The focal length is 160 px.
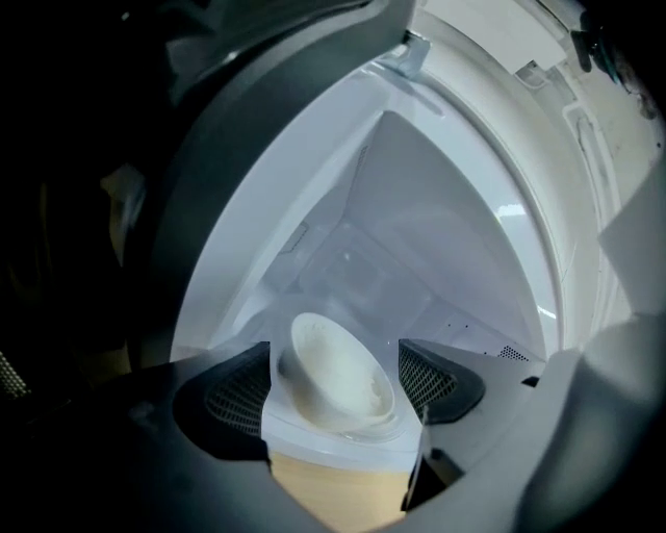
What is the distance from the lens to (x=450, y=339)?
0.223 m

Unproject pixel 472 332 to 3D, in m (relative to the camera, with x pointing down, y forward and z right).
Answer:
(0.107, 0.192, 0.220)

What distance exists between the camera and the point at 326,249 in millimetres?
305

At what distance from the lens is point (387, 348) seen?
0.323 meters

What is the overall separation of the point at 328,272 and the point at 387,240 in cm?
12.8

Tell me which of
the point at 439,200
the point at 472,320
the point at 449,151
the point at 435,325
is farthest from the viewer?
the point at 435,325

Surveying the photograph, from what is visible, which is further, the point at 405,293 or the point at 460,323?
the point at 405,293

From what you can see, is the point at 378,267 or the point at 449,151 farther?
the point at 378,267

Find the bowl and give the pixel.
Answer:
[330, 377]

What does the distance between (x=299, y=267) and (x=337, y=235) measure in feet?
0.314

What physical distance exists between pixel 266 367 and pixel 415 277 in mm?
315

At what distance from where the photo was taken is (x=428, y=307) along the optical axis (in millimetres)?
315

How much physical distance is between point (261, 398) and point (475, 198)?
17.4 centimetres

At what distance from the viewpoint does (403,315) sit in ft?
1.069

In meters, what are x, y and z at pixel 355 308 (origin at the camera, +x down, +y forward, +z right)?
(0.091, 0.324, 0.043)

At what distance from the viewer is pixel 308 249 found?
27.8 centimetres

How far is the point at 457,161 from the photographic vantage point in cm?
6.9

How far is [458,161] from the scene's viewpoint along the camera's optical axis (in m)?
0.069
